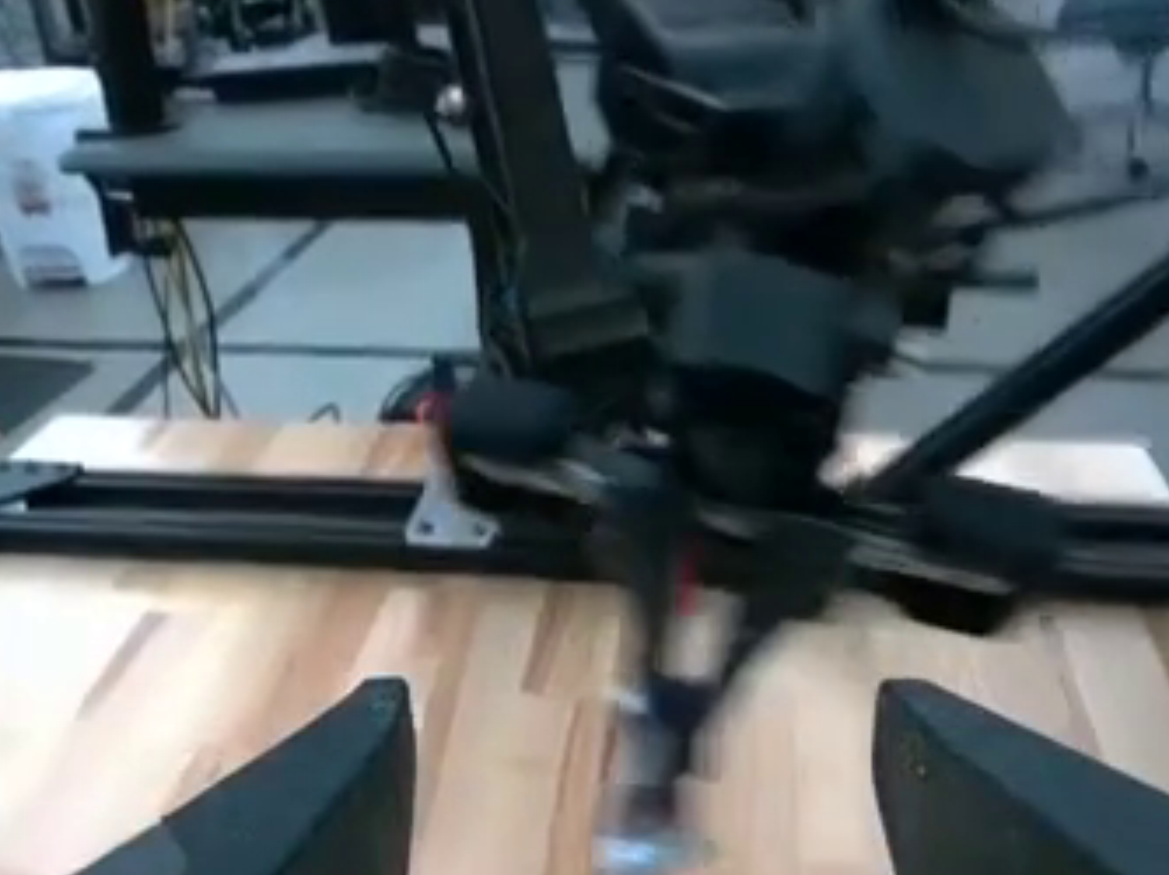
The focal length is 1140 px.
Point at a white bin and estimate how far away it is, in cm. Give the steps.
Pixel: (19, 110)
Opposite edges: (17, 71), (50, 282)
Span in the image = sqrt((50 - 17)^2 + (282 - 71)^2) = 214 px
Real span: about 63.4 cm
Depth = focal length * real span / span in the image = 1140 * 63.4 / 214 = 337.7 cm
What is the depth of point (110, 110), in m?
0.996
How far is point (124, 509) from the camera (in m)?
0.707
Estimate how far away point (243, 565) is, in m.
0.664
